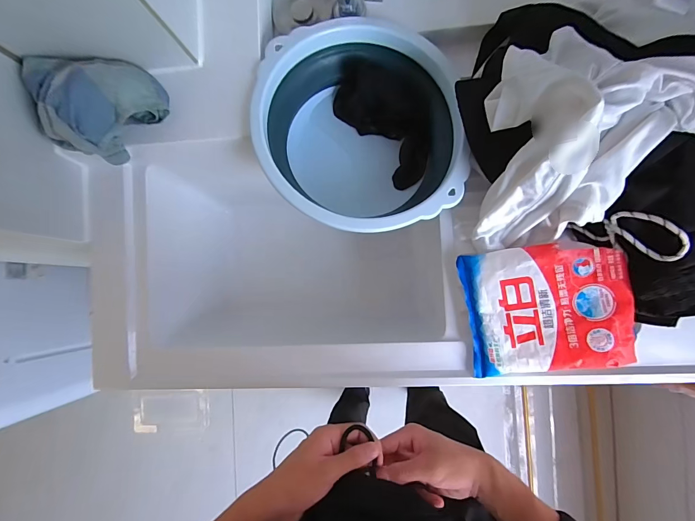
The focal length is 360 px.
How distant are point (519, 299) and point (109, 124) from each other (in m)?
0.561

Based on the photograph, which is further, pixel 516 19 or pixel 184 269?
pixel 184 269

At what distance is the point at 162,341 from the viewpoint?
59.9 centimetres

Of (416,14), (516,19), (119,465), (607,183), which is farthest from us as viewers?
(119,465)

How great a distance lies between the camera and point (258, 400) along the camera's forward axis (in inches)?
55.43

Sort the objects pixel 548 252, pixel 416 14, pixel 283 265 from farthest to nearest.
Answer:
pixel 283 265
pixel 416 14
pixel 548 252

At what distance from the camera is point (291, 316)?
0.812 meters

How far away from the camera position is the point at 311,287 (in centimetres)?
83.1

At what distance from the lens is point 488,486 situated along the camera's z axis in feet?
1.240

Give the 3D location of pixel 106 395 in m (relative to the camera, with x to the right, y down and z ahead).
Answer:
(-1.262, 0.713, 1.904)

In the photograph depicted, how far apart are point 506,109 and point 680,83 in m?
0.161

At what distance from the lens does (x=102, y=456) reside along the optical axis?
6.106 feet

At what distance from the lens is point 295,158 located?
61.6 centimetres

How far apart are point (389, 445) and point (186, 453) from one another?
210.4 cm

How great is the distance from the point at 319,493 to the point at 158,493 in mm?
2177

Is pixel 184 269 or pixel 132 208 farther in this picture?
pixel 184 269

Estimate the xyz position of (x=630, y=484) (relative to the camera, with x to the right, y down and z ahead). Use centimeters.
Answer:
(93.0, 73.8, 112.2)

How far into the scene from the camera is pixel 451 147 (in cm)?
52.0

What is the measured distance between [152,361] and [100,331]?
0.086 meters

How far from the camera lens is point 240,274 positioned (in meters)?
0.740

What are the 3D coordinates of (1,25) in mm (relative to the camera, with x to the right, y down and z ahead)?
(-437, -296, 493)

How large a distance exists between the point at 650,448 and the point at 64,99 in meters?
1.590

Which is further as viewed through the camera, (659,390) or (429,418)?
(659,390)
